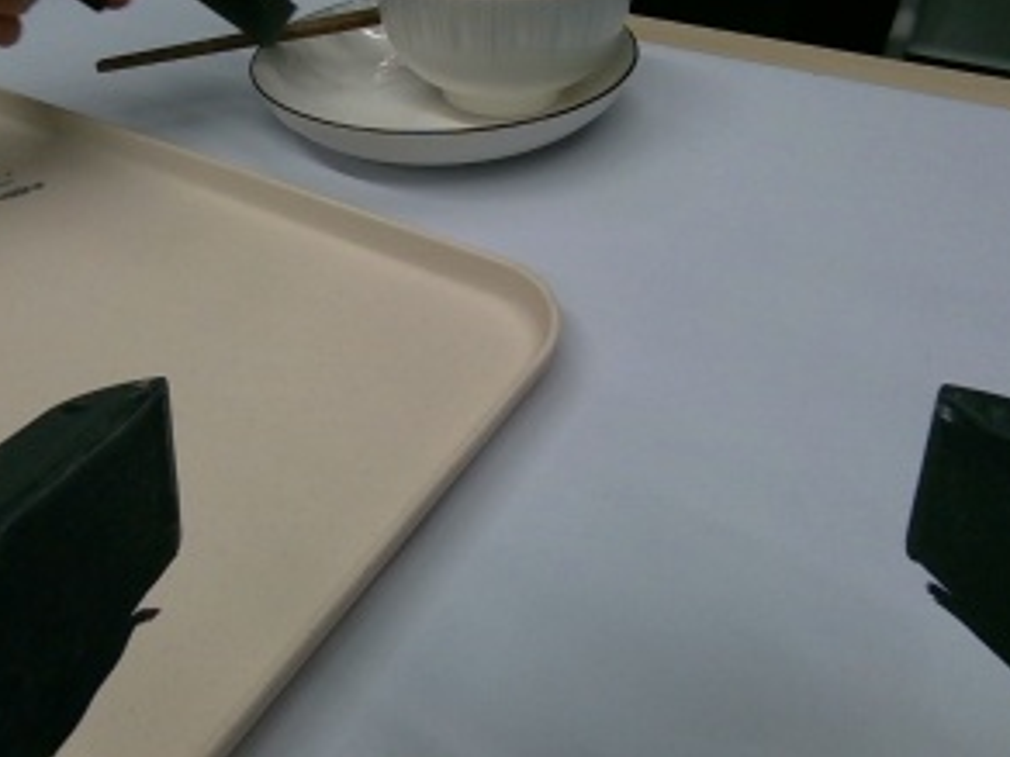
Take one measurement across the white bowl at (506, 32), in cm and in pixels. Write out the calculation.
Real size ≈ 10.0 cm
Edge pixels: (385, 24), (624, 24)
Size in pixels = 624 - 385 = 239 px
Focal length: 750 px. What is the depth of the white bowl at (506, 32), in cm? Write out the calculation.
Distance from the camera = focal length * real size / size in pixels = 750 * 10.0 / 239 = 31.4 cm
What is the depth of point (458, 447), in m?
0.20
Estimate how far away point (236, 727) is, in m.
0.15
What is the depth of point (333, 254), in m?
0.28
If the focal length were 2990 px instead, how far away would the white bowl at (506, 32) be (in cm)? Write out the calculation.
Distance from the camera = focal length * real size / size in pixels = 2990 * 10.0 / 239 = 125.1 cm
